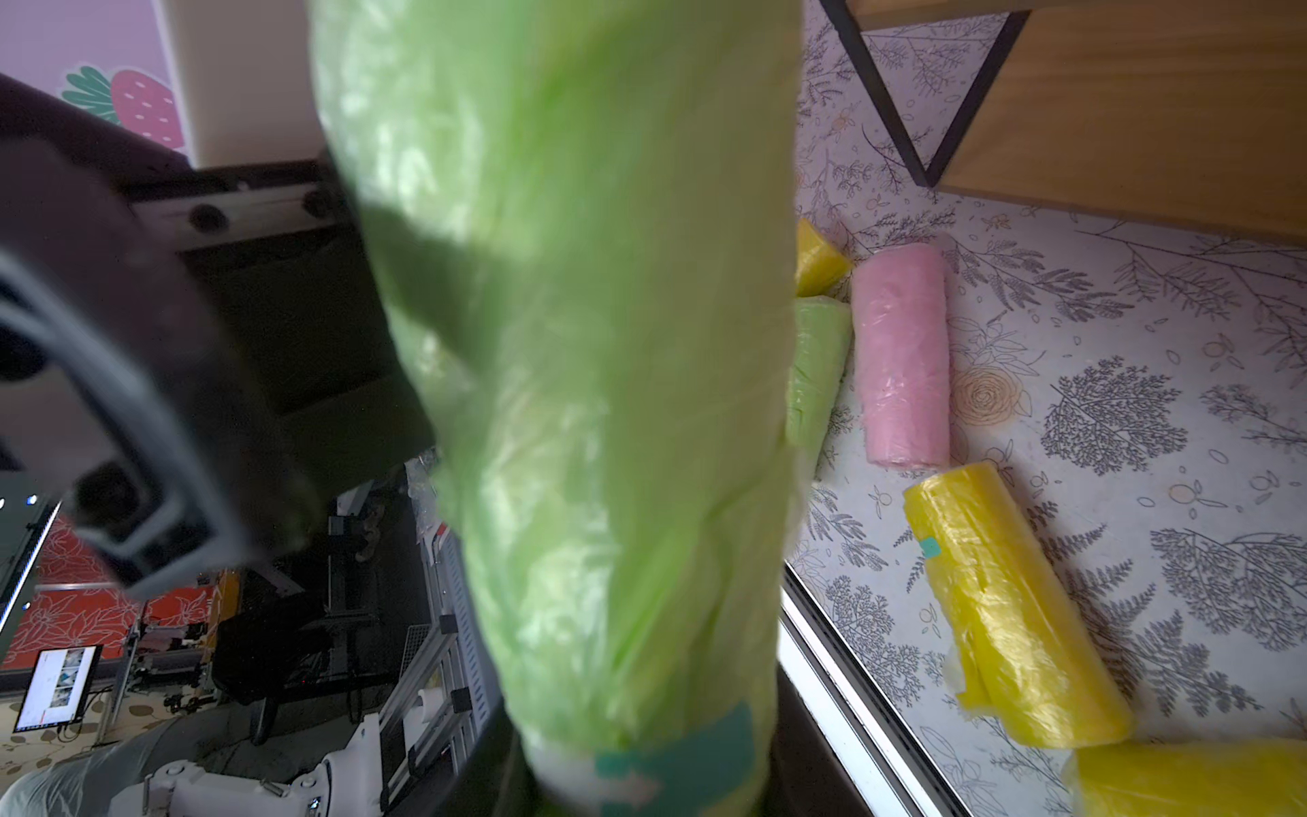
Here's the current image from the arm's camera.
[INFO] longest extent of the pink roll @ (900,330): 14.5 cm
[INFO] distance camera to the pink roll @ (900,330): 30.6 cm
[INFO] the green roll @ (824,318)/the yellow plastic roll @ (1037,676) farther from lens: The green roll
